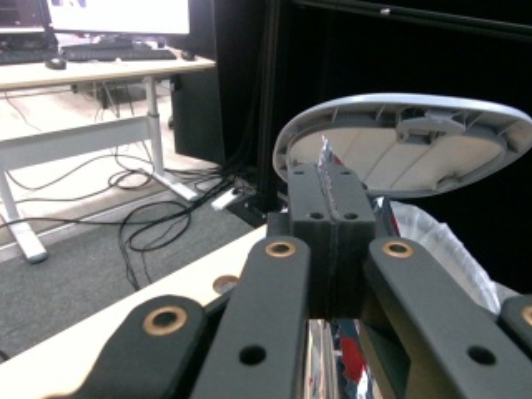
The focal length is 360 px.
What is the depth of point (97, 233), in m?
1.675
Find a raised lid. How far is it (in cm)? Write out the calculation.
Location: (409, 140)
Endpoints: (275, 146), (531, 146)
Size in pixels = 531 - 275 = 256 px
Real size: about 19.0 cm
Distance = focal length * real size / size in pixels = 360 * 19.0 / 256 = 26.7 cm
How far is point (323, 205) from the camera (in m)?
0.094
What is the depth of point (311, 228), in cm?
8.7
